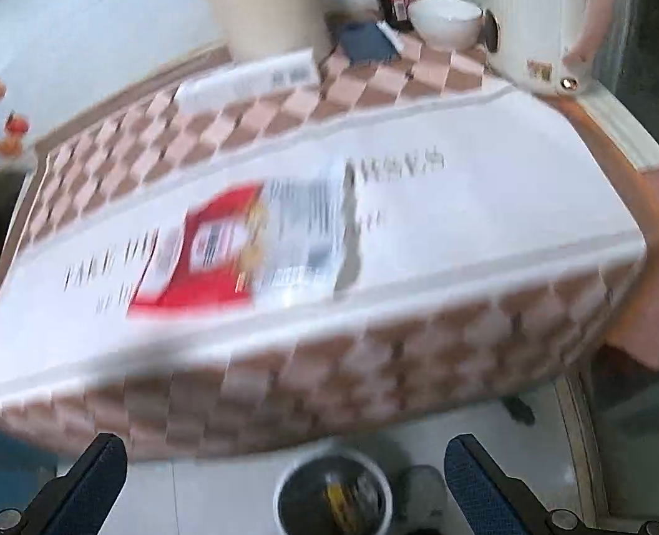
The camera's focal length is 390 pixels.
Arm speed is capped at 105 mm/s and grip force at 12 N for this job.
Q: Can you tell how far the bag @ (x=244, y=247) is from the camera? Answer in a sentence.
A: The camera sees the bag @ (x=244, y=247) at a depth of 0.349 m.
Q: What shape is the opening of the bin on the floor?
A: Round.
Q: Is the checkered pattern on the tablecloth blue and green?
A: No, it's brown and pink.
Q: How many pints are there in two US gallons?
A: There are 16 US pints in two US gallons.
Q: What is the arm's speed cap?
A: The arm's speed is capped at 105 mm/s.
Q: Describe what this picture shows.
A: A gripper is held in front of a cloth-covered table with a red and clear packet lying on it, a bowl and a jug near the back, and a bin on the floor below.
